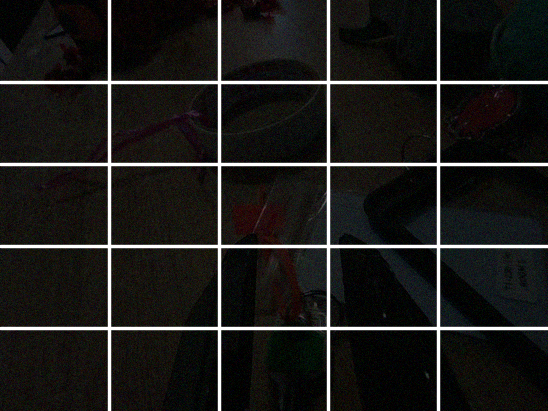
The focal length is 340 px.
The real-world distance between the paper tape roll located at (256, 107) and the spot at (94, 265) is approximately 0.15 meters.
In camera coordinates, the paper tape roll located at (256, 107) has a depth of 0.24 meters.
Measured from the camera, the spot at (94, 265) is 0.18 meters away.
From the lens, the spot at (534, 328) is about 0.11 meters away.
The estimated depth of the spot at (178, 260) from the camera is 0.17 meters.
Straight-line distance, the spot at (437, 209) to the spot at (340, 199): 0.04 meters.
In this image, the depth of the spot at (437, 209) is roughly 0.15 meters.
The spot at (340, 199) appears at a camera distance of 0.17 meters.
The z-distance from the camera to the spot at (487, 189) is 0.15 meters.
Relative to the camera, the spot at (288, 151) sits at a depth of 0.20 meters.
